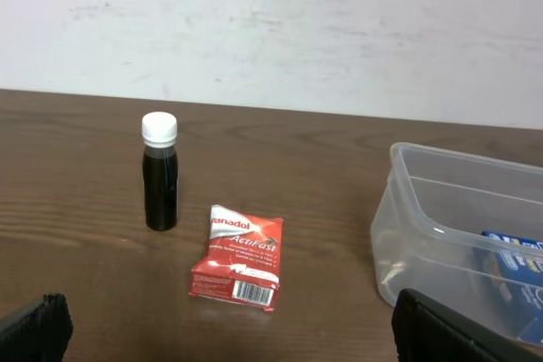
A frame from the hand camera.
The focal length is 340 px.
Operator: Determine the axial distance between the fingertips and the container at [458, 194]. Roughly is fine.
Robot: 24 centimeters.
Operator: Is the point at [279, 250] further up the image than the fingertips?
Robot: Yes.
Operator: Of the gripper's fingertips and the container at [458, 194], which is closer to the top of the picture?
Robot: The container at [458, 194].
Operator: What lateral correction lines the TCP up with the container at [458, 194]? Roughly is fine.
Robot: Right: 24 centimeters.
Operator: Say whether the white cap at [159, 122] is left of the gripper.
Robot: Yes.
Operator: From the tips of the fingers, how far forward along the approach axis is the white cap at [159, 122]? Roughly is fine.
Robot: 21 centimeters.
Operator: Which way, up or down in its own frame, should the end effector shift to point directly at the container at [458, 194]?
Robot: Down.
